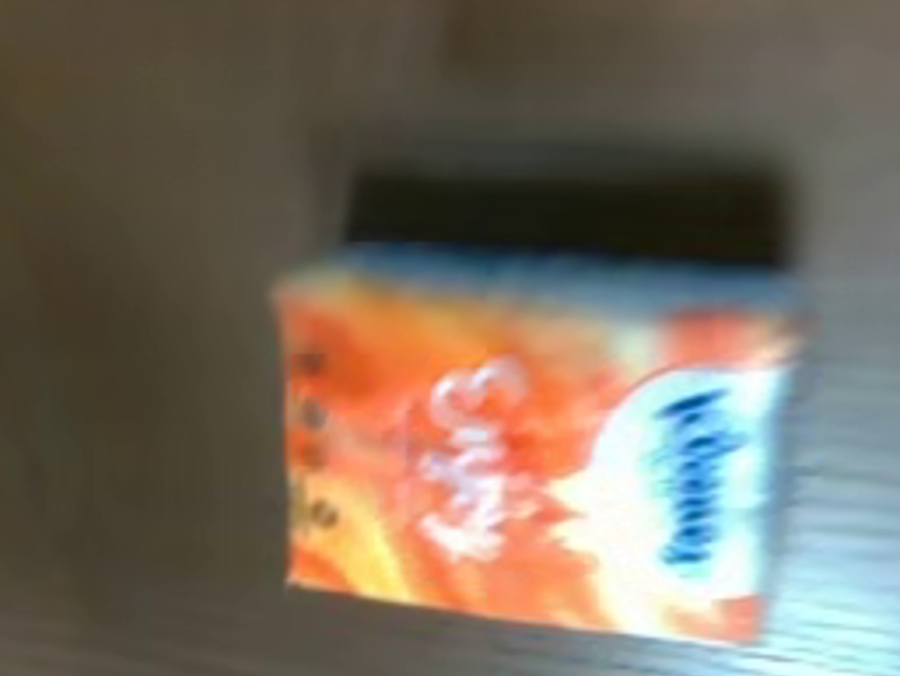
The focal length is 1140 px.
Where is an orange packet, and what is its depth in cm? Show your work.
Position in the image: (530, 401)
Edges: (290, 427), (772, 459)
Apparent size = sqrt((772 - 290)^2 + (459 - 427)^2) = 483 px
Actual size ≈ 7.1 cm
Distance from the camera = focal length * actual size / apparent size = 1140 * 7.1 / 483 = 16.8 cm
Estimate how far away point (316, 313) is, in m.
0.167
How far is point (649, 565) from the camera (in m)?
0.168
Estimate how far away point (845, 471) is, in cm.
18.4
